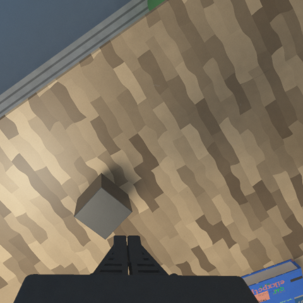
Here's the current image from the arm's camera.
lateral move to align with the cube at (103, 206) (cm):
left: 1.7
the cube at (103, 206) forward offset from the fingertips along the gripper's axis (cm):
5.1
